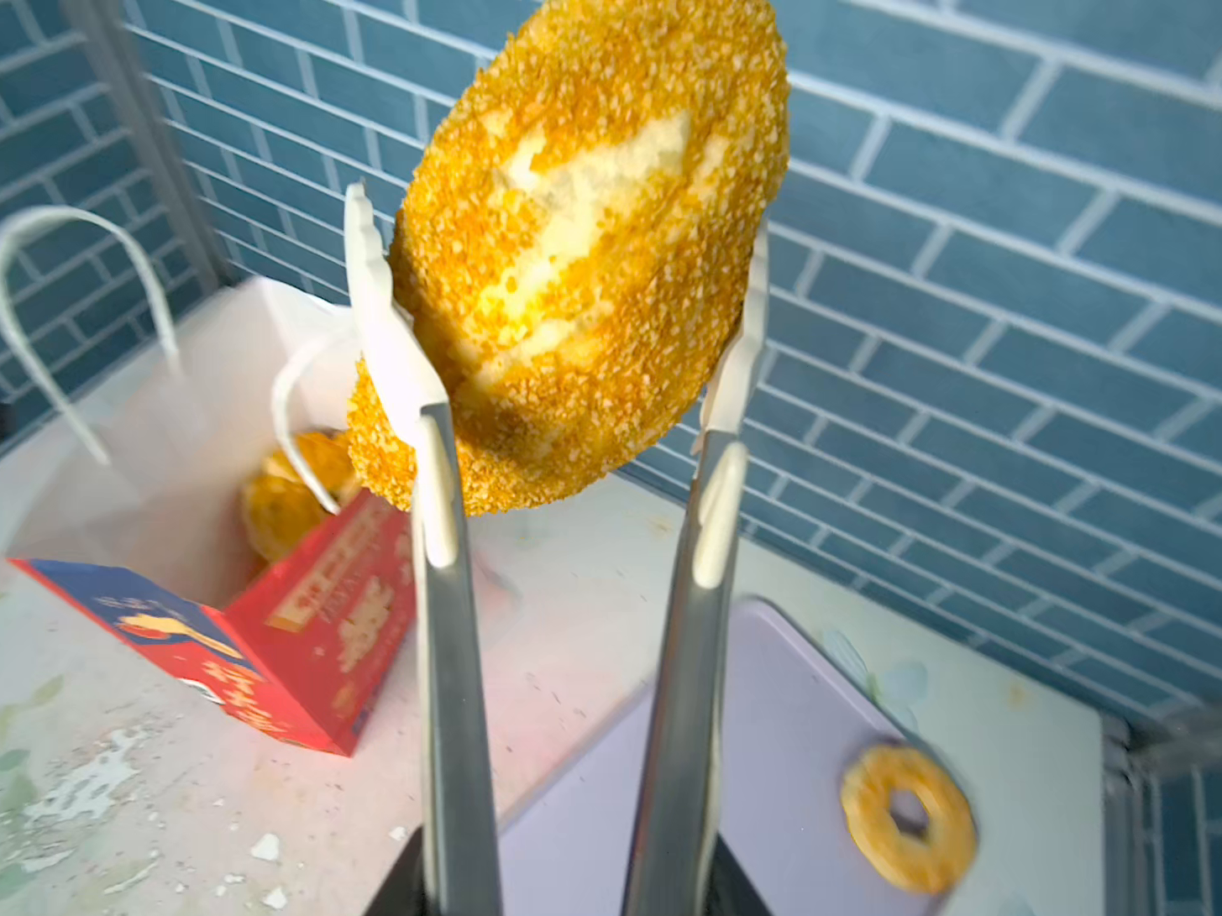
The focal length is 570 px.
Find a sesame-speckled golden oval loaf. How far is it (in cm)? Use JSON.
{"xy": [605, 162], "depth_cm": 10.4}
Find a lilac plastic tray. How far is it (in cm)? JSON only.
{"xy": [802, 722], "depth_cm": 53.1}
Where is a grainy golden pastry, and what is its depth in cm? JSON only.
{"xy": [925, 866], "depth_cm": 45.2}
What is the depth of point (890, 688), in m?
0.56
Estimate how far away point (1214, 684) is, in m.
0.50
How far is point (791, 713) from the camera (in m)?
0.53
